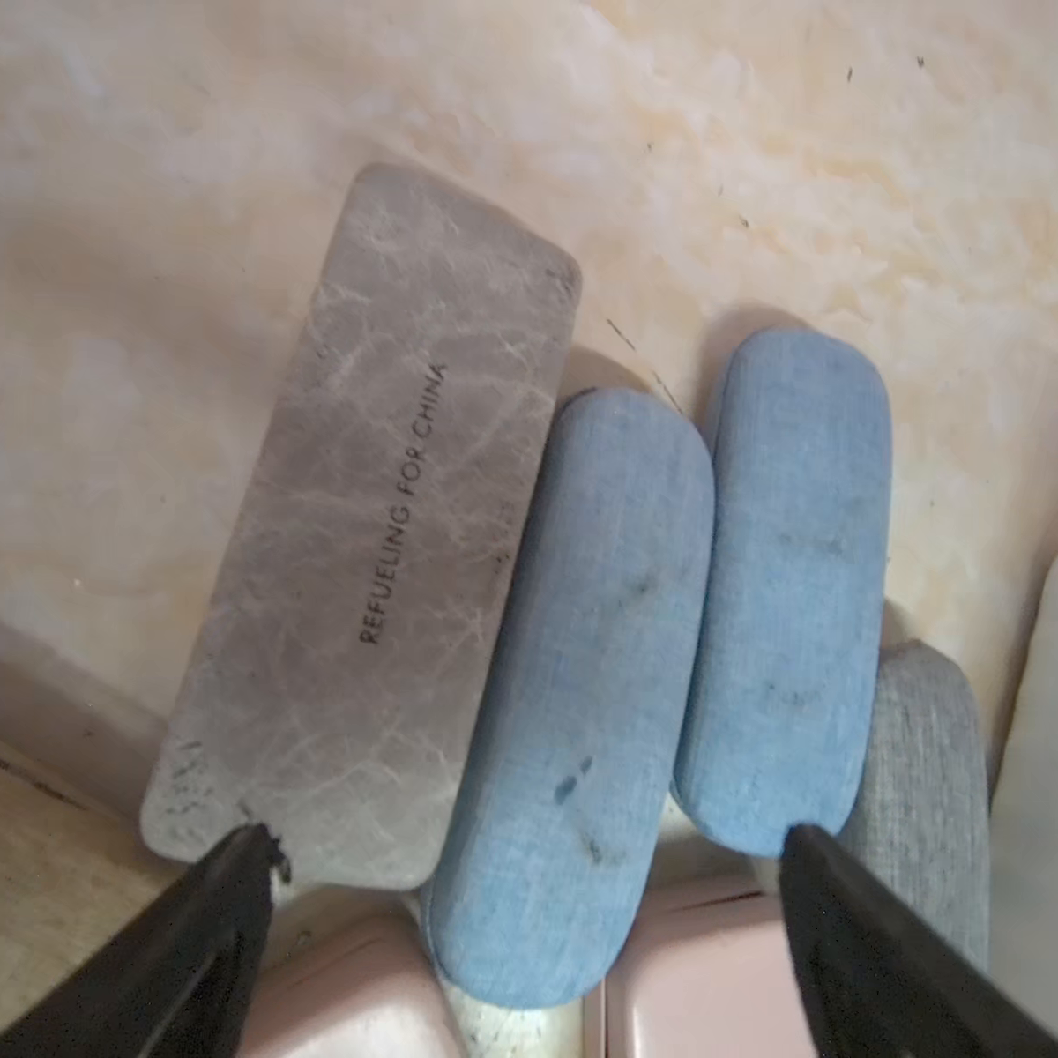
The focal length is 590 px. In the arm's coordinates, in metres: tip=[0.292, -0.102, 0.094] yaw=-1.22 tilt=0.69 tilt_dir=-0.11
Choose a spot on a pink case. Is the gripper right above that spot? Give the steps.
Pink case: pixel (351, 1001)
Spot straight below the gripper: (447, 781)
Gap right in the image ≈ -0.020 m
Gap up in the image ≈ -0.045 m
Image right, in the arm's axes = (cos(yaw), sin(yaw)) = (cos(-1.22), sin(-1.22)) = (0.344, -0.939)
Image up, in the arm's axes = (-sin(yaw), cos(yaw)) = (0.939, 0.344)
Move = gap right × image right + gap up × image up = -0.020 × (0.344, -0.939) + (-0.045) × (0.939, 0.344) = (-0.049, 0.003) m
Goal = tip + move = (0.292, -0.102) + (-0.049, 0.003) = (0.243, -0.099) m
Distance to move = √((-0.049)² + 0.003²) = 0.049 m
Lined up (within 0.02 m)? 0.049 ≥ 0.02, so no
